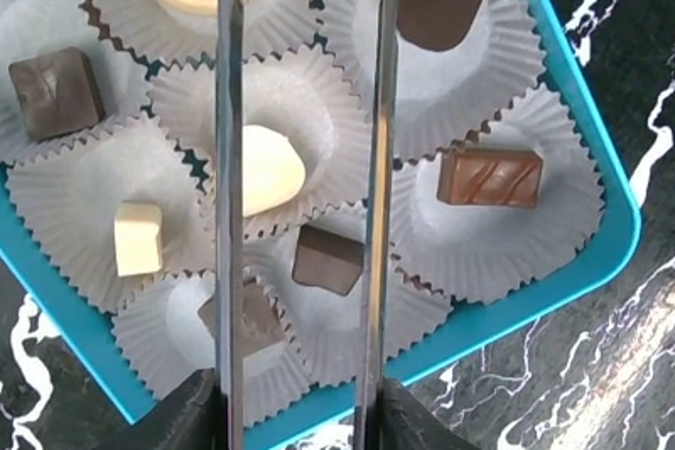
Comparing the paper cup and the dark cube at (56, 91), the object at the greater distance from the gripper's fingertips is the dark cube.
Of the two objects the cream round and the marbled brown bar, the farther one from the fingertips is the marbled brown bar.
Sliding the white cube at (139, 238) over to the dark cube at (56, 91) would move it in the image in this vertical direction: up.
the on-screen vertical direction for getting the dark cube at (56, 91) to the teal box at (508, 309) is down
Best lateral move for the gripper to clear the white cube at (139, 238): right.
